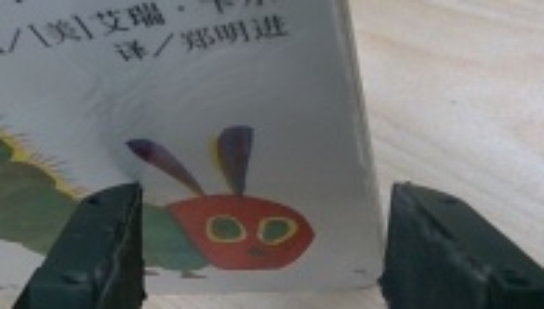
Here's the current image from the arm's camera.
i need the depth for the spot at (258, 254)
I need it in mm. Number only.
142

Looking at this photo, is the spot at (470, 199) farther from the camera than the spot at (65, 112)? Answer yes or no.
yes

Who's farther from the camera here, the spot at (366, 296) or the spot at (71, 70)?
spot at (366, 296)

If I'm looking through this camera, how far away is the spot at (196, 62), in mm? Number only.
75

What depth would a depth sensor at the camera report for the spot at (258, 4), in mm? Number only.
69

